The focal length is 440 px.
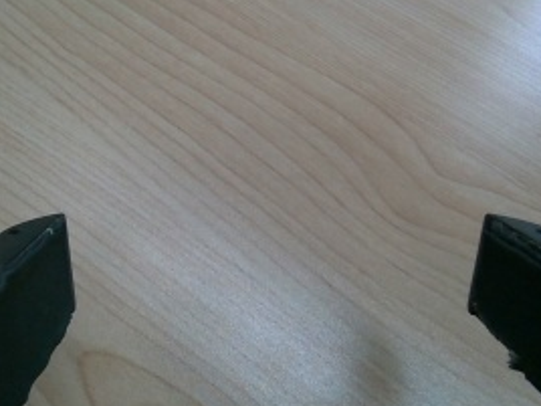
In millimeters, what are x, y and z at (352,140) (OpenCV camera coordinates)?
(29, -23, 162)

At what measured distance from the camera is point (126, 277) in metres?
0.124

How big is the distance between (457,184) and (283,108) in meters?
0.067

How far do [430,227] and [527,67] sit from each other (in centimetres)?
9.9

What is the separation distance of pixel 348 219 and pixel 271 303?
39 millimetres

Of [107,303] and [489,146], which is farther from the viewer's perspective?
[489,146]

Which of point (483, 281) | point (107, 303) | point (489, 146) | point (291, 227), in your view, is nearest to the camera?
point (483, 281)

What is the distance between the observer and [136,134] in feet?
0.496

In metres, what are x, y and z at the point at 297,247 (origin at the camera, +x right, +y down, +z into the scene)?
(0.008, 0.014, 0.137)

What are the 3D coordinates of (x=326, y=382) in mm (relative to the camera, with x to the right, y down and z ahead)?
(15, 48, 118)

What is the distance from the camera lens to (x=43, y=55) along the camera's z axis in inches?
6.48

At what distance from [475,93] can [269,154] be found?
9.1cm

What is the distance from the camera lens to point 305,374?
0.389 feet

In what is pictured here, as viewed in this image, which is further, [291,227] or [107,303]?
[291,227]

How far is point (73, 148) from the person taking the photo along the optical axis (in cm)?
14.5

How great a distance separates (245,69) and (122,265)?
0.303ft

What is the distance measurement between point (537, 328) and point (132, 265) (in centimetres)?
9.9

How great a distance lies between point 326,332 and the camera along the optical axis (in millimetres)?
125

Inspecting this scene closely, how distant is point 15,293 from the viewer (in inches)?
2.60

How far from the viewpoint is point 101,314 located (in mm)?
118

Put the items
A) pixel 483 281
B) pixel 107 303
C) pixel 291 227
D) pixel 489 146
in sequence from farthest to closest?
pixel 489 146 > pixel 291 227 > pixel 107 303 > pixel 483 281

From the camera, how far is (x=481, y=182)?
16.0cm

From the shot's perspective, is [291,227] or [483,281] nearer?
[483,281]
